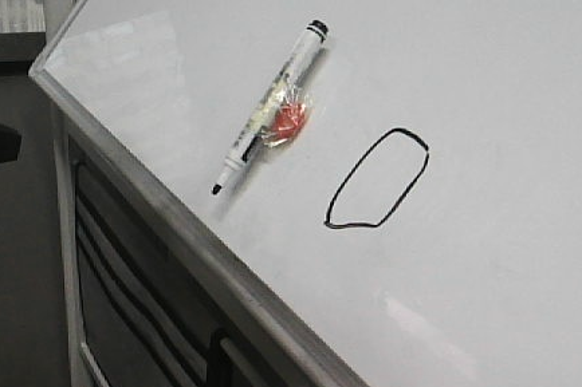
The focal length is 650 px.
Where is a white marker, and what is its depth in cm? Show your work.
Pixel: (313, 38)
Edge pixels: (218, 192), (322, 23)
Apparent span = sqrt((322 - 218)**2 + (192 - 23)**2) = 198 px
True span ~ 13.4 cm
Depth = focal length * true span / apparent span = 650 * 13.4 / 198 = 44.0 cm
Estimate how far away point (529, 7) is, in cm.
36.5
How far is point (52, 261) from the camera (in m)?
1.162
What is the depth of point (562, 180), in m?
0.314
